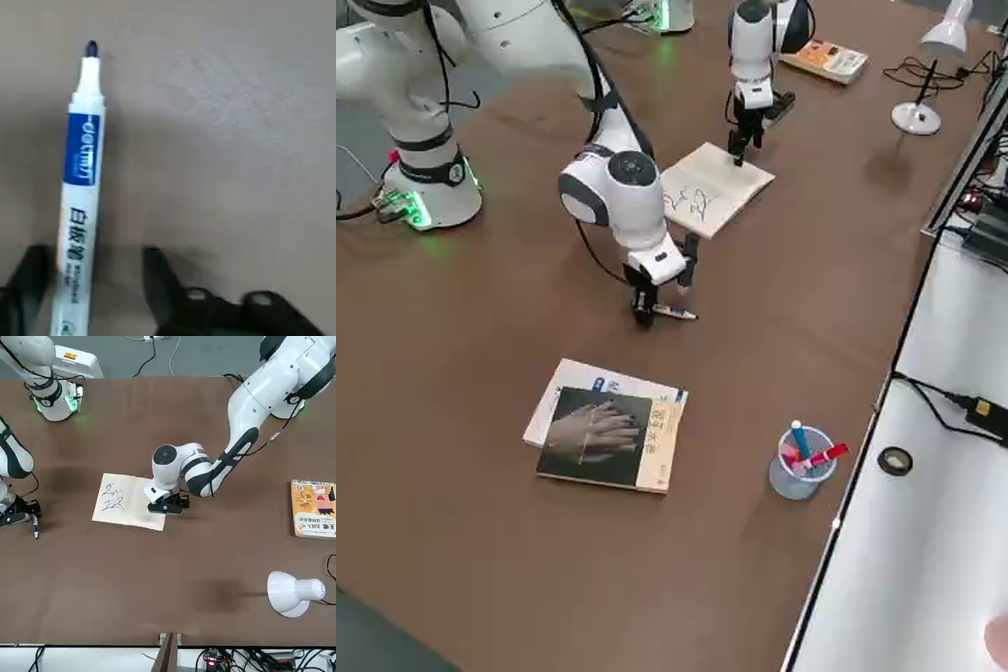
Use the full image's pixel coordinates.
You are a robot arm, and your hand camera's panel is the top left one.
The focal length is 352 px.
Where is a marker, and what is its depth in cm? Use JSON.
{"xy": [80, 187], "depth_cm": 13.9}
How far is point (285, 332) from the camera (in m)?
0.087
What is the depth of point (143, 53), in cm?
14.8
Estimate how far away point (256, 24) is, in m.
0.144
